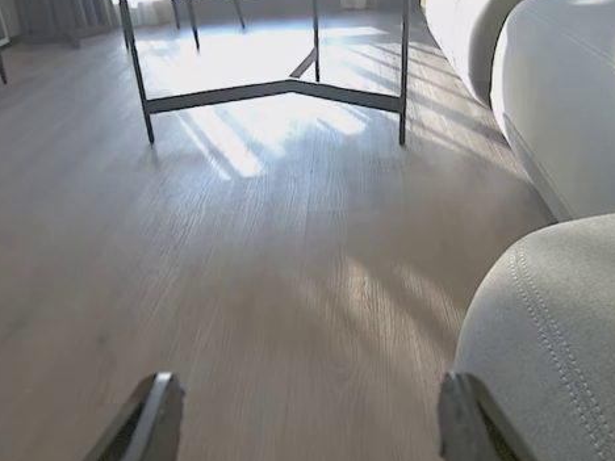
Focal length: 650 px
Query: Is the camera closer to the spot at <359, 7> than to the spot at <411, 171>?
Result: nope
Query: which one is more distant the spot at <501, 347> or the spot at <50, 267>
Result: spot at <50, 267>
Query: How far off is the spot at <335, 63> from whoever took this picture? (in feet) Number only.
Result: 8.6
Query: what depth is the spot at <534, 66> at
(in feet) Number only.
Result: 4.3
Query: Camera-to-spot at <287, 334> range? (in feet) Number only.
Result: 3.3
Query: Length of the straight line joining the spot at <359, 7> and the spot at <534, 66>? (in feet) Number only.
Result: 8.6
